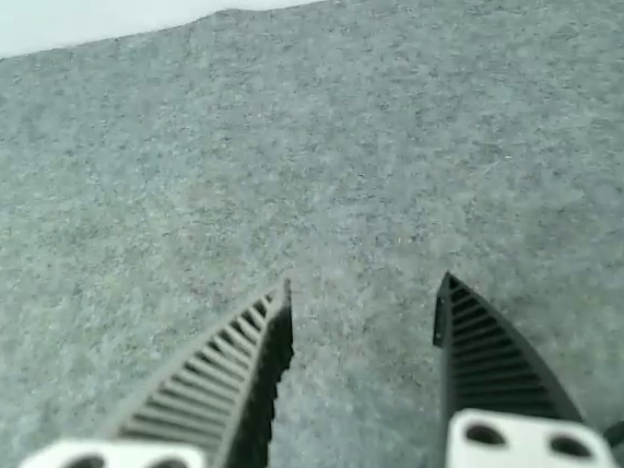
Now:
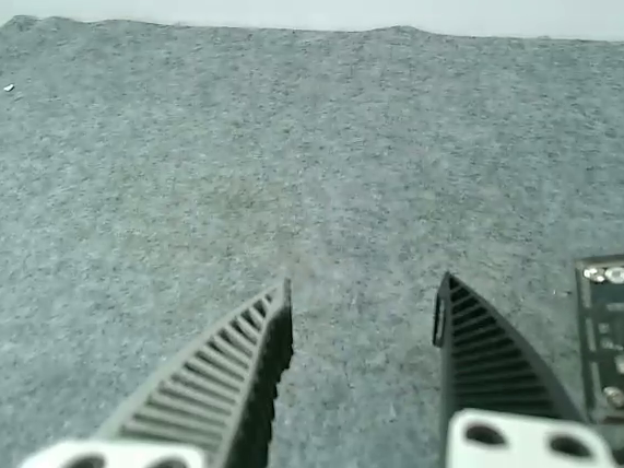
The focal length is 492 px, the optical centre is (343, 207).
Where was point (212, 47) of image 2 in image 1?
[32, 76]
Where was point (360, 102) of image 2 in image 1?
[193, 98]
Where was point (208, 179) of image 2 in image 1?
[46, 219]
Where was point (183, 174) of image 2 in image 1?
[18, 220]
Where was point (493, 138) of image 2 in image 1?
[327, 104]
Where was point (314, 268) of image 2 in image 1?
[167, 281]
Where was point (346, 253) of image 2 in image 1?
[199, 256]
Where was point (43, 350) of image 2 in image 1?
out of view
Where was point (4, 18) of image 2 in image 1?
out of view
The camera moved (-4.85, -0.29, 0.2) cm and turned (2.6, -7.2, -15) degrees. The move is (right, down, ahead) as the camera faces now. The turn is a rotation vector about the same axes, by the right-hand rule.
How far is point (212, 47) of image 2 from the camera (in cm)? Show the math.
Match in image 1: (32, 76)
Lens distortion: small
With the camera's turn undone = (32, 76) rotated by (-2.6, 7.2, 15) degrees = (153, 44)
Disparity in x = 153 - 212 = -59 px
Pixels from centre = 153 - 343 = -190 px
Depth = (focal length * move right - pixels from centre * move ahead) / disparity = (492 * (-4.85) - (-190) * 0.2) / (-59) = (-2386.2 - (-38)) / (-59) = -2348.2 / (-59) = 39.8 cm
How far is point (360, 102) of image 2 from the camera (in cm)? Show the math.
Match in image 1: (193, 98)
Lens distortion: small
With the camera's turn undone = (193, 98) rotated by (-2.6, 7.2, 15) degrees = (288, 98)
Disparity in x = 288 - 360 = -72 px
Pixels from centre = 288 - 343 = -55 px
Depth = (focal length * move right - pixels from centre * move ahead) / disparity = (492 * (-4.85) - (-55) * 0.2) / (-72) = (-2386.2 - (-11)) / (-72) = -2375.2 / (-72) = 33.0 cm
